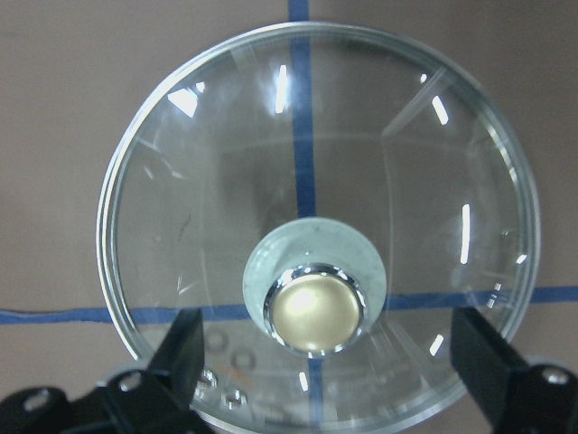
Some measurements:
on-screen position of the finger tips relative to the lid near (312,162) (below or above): Below.
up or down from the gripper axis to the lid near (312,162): Up.
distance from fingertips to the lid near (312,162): 0.106 metres.
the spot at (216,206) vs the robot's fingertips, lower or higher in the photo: Higher.
